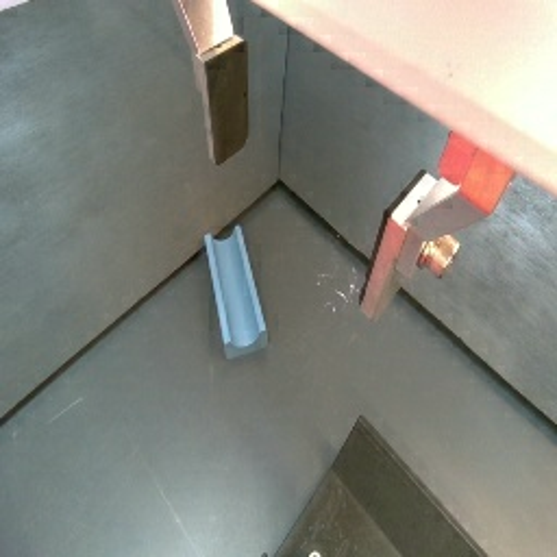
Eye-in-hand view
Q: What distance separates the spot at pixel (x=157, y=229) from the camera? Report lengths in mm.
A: The camera sees the spot at pixel (x=157, y=229) at a depth of 336 millimetres.
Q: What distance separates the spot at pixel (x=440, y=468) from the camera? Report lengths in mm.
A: The camera sees the spot at pixel (x=440, y=468) at a depth of 267 millimetres.
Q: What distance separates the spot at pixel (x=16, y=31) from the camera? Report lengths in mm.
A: The camera sees the spot at pixel (x=16, y=31) at a depth of 273 millimetres.
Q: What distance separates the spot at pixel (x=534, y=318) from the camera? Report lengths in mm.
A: The camera sees the spot at pixel (x=534, y=318) at a depth of 282 millimetres.
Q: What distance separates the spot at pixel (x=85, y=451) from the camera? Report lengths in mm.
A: The camera sees the spot at pixel (x=85, y=451) at a depth of 272 millimetres.
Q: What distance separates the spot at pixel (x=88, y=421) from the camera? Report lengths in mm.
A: The camera sees the spot at pixel (x=88, y=421) at a depth of 284 millimetres.
